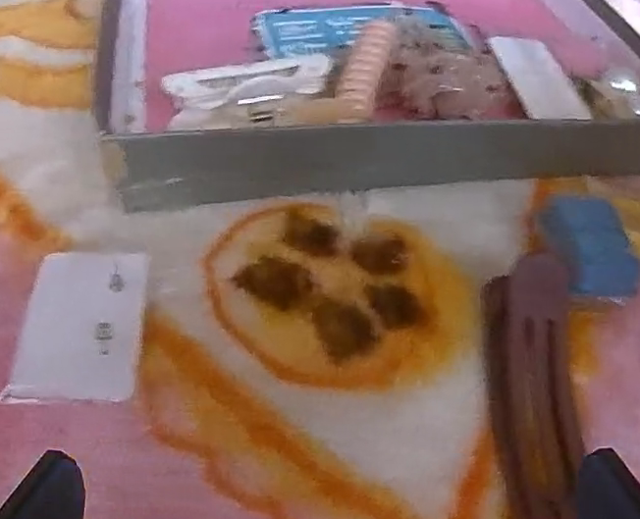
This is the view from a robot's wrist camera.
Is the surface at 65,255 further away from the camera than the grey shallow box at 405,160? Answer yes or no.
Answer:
No.
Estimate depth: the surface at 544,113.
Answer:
0.285 m.
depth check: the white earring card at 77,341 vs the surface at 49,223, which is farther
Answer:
The surface at 49,223.
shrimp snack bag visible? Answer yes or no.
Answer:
No.
